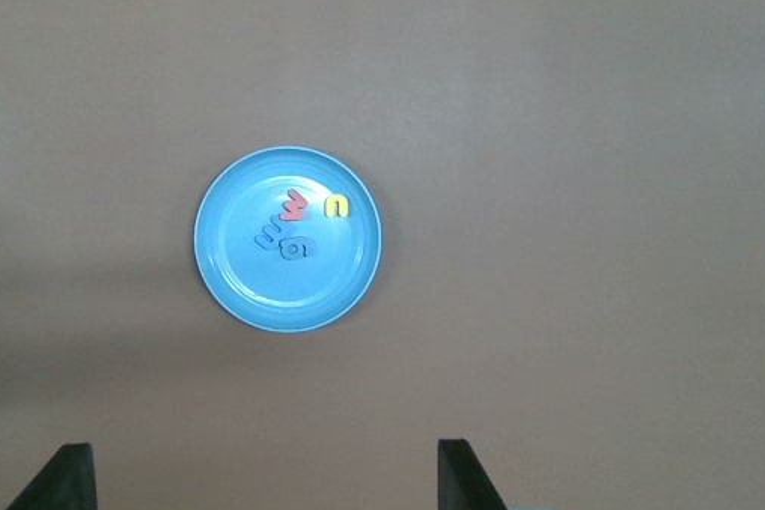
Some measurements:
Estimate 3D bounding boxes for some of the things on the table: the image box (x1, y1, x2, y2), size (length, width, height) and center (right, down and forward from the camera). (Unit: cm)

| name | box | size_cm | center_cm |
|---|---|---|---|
| blue plate | [194, 146, 381, 332] | [19.3, 19.2, 1.7] | [-10.0, -1.6, 62.2] |

